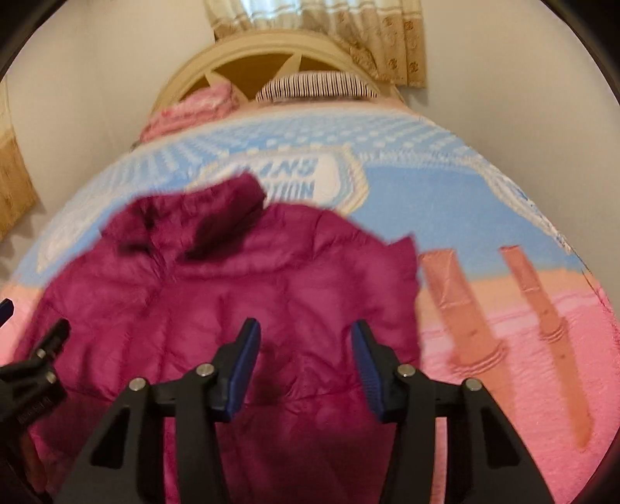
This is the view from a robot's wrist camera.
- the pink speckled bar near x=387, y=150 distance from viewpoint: Pink speckled bar not found
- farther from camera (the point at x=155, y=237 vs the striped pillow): The striped pillow
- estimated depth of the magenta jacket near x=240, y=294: 6.8 inches
